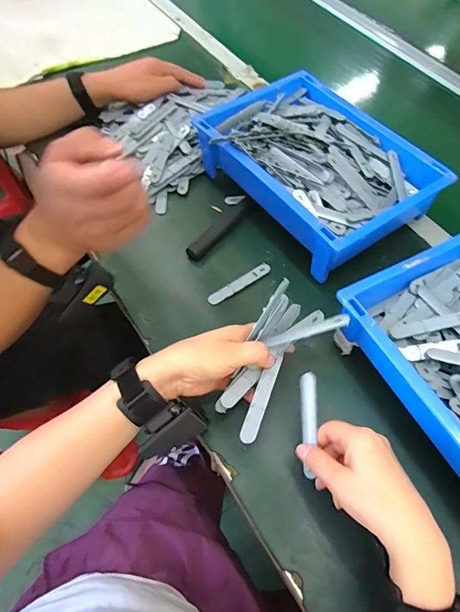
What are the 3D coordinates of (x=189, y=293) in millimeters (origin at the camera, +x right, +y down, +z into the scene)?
(-51, -14, 513)

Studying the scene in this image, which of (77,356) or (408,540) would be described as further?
(77,356)

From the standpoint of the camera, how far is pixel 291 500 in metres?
0.367

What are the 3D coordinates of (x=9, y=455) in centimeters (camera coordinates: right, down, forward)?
(-19.2, 13.3, 35.1)

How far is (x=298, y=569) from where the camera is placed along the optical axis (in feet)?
1.100

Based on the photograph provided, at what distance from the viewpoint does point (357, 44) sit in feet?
6.224

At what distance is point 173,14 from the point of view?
3.029ft

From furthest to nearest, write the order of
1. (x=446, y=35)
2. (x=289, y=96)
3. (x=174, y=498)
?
(x=446, y=35)
(x=289, y=96)
(x=174, y=498)

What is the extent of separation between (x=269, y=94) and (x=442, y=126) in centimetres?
144.5

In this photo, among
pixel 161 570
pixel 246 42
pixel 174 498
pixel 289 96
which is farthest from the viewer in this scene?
pixel 246 42

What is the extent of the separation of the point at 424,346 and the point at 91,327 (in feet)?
1.700

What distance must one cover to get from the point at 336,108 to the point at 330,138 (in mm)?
77

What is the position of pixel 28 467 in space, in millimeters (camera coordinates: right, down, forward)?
(-171, 140, 339)

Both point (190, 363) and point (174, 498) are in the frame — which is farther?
point (174, 498)

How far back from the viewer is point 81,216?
32.7 cm

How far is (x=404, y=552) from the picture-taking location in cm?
26.1

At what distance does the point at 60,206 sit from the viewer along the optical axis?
336 mm

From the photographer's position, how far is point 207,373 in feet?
1.191

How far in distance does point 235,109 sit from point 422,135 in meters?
1.530

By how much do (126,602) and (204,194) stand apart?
21.32 inches

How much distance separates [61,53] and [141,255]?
61.7cm

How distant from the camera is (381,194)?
0.538 meters

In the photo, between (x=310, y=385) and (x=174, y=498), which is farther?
(x=174, y=498)
